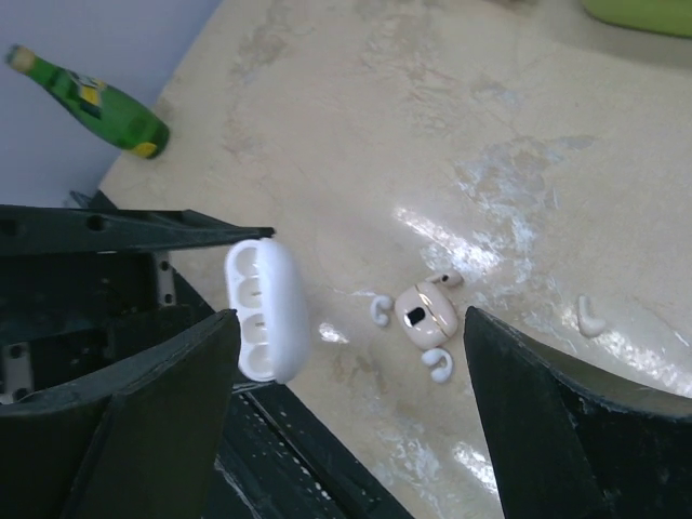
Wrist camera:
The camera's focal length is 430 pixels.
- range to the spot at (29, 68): 18.0 inches
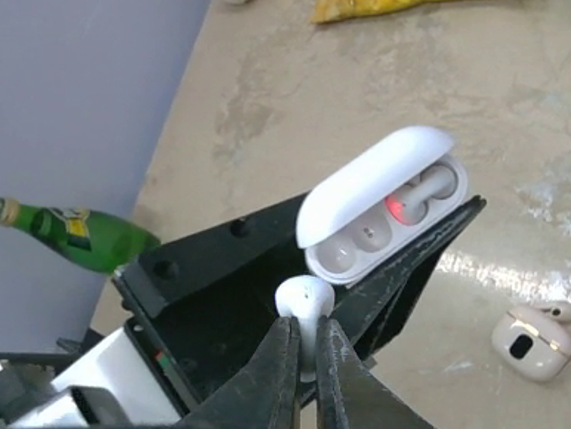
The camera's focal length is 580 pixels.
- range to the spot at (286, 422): 3.2 inches
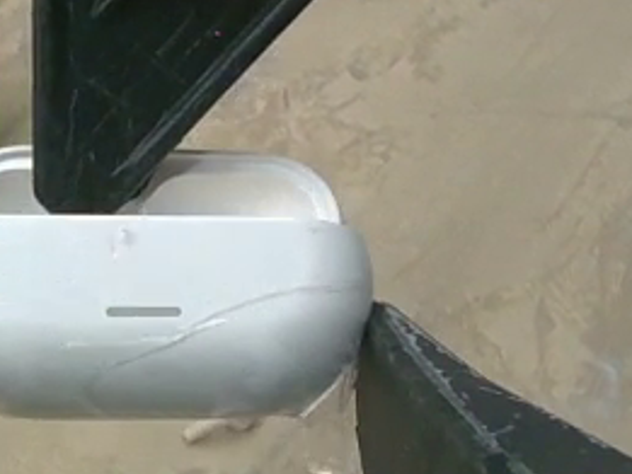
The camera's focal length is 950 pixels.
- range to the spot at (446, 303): 16.4 inches
